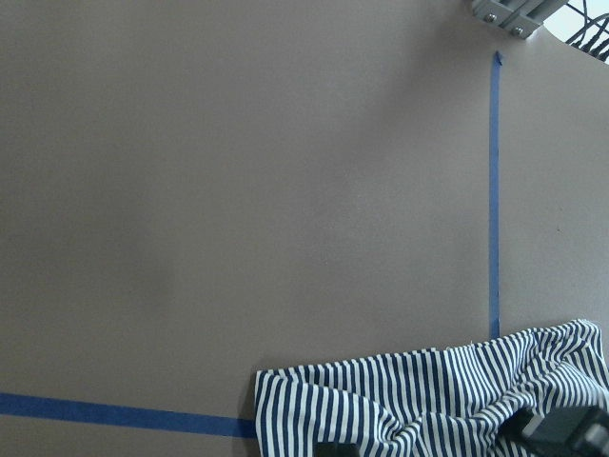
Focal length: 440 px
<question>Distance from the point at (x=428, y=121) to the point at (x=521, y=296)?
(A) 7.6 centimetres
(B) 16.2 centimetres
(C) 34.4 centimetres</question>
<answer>B</answer>
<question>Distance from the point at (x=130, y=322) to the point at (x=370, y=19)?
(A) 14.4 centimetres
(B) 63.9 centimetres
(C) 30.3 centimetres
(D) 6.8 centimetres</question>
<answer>C</answer>
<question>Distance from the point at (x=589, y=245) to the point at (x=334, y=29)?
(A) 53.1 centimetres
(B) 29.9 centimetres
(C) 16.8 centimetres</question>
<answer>B</answer>
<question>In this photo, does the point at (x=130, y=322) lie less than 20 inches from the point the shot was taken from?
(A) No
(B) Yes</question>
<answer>B</answer>
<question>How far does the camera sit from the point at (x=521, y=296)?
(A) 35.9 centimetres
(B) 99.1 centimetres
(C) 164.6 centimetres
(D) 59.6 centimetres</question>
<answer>A</answer>
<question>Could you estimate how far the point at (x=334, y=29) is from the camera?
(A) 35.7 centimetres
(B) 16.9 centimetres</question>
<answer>A</answer>
